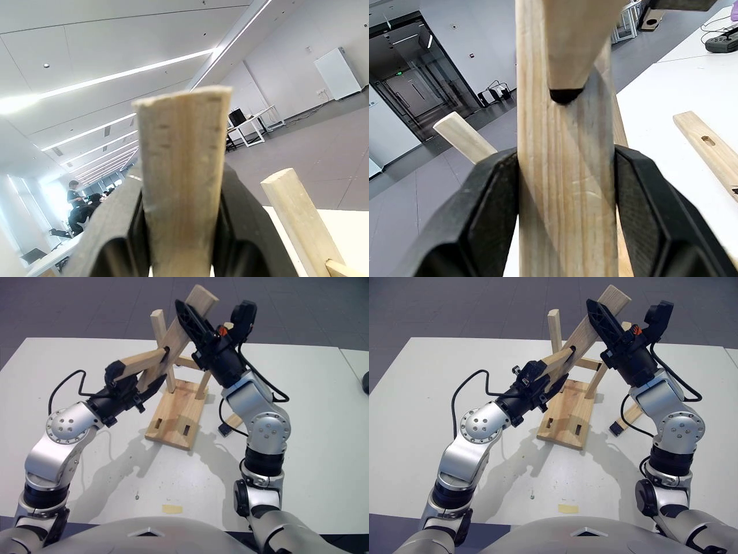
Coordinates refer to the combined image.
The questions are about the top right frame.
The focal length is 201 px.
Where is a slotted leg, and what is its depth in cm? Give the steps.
Pixel: (718, 155)
Opposite edges: (714, 174), (736, 154)
Apparent size = √((736 − 714)² + (174 − 154)²) = 30 px
True size ≈ 4.7 cm
Distance from the camera = focal length × true size ÷ apparent size = 201 × 4.7 ÷ 30 = 31.5 cm
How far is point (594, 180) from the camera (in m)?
0.082
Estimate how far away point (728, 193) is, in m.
0.276
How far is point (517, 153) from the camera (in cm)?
8.6
